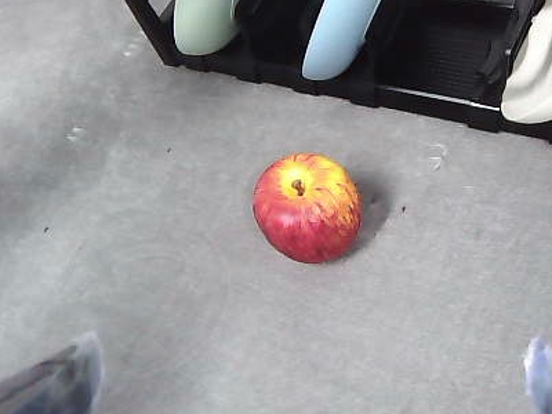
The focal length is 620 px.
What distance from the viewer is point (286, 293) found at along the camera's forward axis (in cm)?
44.2

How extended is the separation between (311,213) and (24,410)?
30.7 centimetres

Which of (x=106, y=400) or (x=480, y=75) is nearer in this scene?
(x=106, y=400)

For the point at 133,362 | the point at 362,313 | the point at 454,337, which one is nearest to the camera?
the point at 454,337

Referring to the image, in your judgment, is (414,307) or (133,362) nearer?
(414,307)

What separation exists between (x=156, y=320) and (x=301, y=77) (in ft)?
0.750

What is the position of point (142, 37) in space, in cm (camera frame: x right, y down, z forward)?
(-13.1, -16.7, 63.8)

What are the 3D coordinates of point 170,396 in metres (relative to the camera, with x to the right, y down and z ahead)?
(-0.072, 0.130, 0.426)

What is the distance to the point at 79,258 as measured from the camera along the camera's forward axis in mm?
511

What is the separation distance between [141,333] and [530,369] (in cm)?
36.6

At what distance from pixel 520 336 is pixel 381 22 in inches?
9.53

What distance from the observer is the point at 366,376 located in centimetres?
39.4

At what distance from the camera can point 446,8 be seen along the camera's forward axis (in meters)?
0.521

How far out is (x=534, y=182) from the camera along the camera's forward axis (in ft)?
1.410

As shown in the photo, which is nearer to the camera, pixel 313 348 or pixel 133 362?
pixel 313 348

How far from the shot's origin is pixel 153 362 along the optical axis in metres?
0.443

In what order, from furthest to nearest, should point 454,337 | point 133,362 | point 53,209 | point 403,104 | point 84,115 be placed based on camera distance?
point 84,115, point 53,209, point 403,104, point 133,362, point 454,337

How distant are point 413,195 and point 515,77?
0.114m

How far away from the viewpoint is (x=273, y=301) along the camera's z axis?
441mm

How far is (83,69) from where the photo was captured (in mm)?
638

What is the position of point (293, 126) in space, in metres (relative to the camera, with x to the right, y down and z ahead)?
(0.015, -0.067, 0.521)

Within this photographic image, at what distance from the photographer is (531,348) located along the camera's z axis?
0.370 m

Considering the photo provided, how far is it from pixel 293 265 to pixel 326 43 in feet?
0.513
